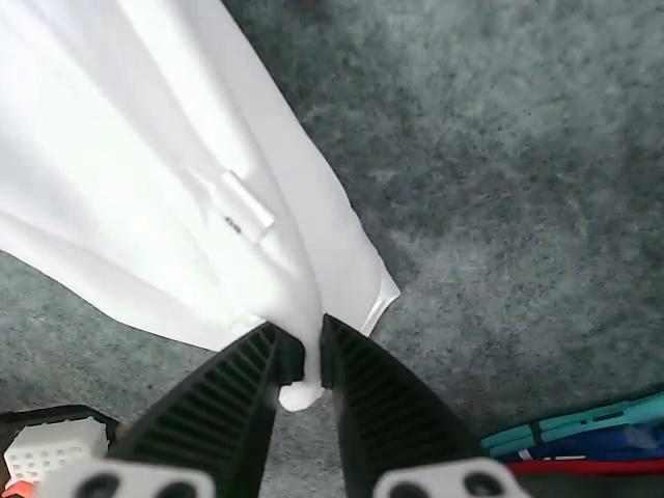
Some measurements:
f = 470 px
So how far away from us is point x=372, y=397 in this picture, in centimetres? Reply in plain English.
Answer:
The estimated depth of point x=372, y=397 from the camera is 9.8 cm.
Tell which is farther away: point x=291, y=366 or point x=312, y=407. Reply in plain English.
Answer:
Depth comparison of point x=291, y=366 and point x=312, y=407: the farther is point x=312, y=407.
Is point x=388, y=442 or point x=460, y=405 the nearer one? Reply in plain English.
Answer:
Depth-wise, of point x=388, y=442 and point x=460, y=405, the nearer is point x=388, y=442.
